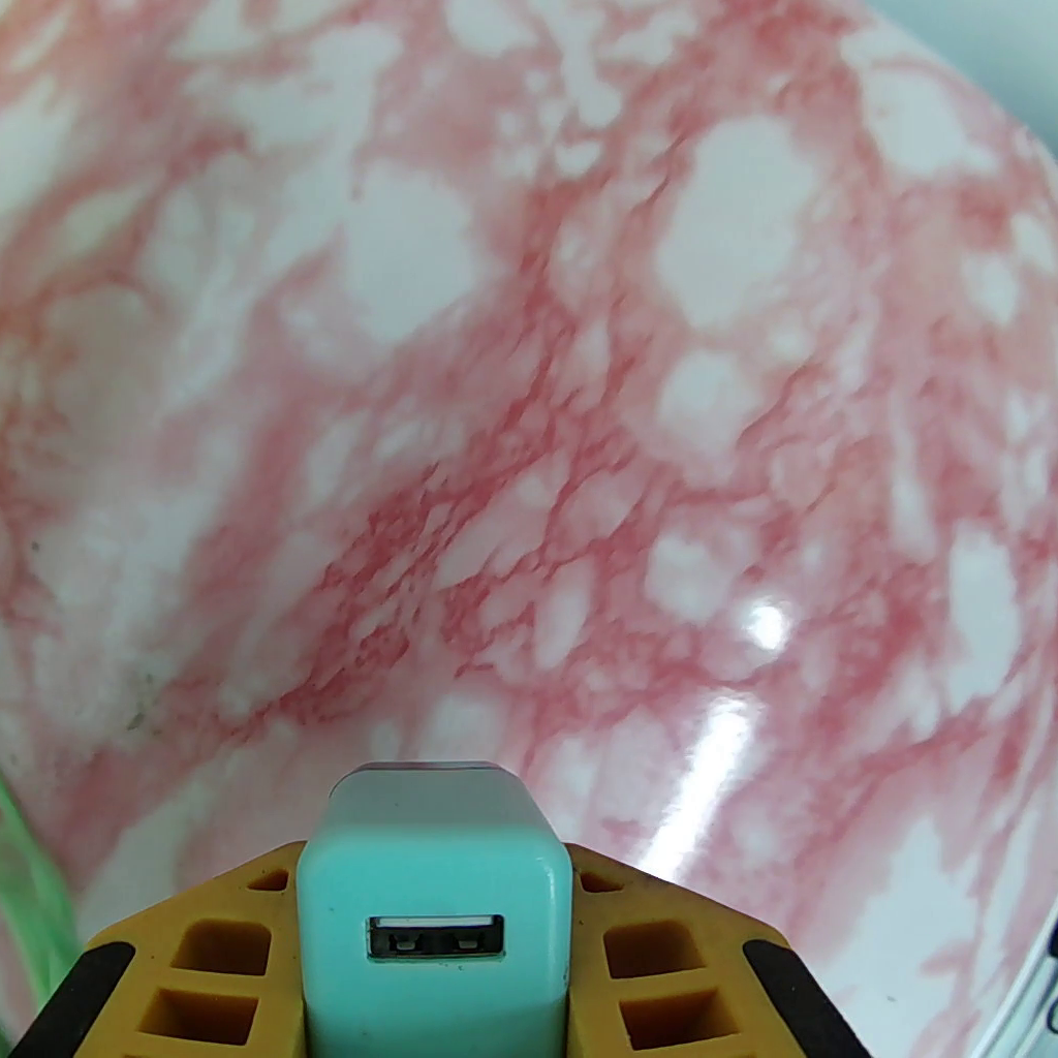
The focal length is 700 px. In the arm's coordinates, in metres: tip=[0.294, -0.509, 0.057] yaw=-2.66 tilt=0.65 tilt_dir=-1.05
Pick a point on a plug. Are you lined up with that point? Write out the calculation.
Plug: at (432, 888)
Spot straight below the gripper: (395, 853)
Gap right in the image ≈ 0.004 m
Gap up in the image ≈ 0.008 m (measured in the arm's xy plane; from this camera angle, the point appears below the landing spot)
Image right, in the arm's axes = (cos(yaw), sin(yaw)) = (cos(-2.66), sin(-2.66)) = (-0.886, -0.463)
Image up, in the arm's axes = (-sin(yaw), cos(yaw)) = (0.463, -0.886)
Move = gap right × image right + gap up × image up = 0.004 × (-0.886, -0.463) + 0.008 × (0.463, -0.886) = (0.000, -0.009) m
Target = tip + move = (0.294, -0.509) + (0.000, -0.009) = (0.294, -0.518) m
Distance to move = √(0.000² + (-0.009)²) = 0.009 m
Lined up (within 0.02 m)? 0.009 < 0.02, so yes
